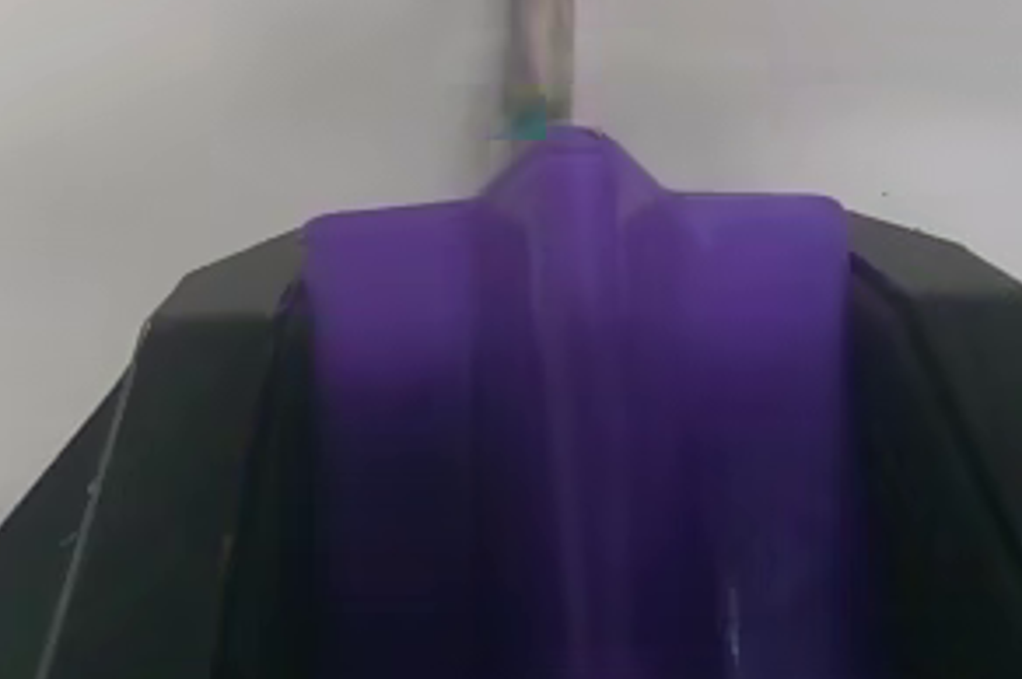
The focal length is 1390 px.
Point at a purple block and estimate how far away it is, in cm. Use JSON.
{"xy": [586, 439], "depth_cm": 7.2}
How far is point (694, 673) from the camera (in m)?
0.069
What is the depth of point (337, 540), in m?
0.075
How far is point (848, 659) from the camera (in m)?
0.070
